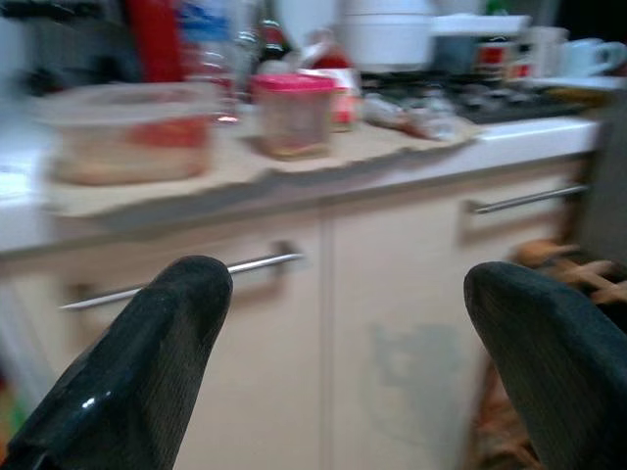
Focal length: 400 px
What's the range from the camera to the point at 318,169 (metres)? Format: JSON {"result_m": 0.358}
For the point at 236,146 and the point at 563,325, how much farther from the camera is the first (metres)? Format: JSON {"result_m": 0.337}
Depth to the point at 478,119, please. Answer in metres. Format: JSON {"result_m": 0.467}
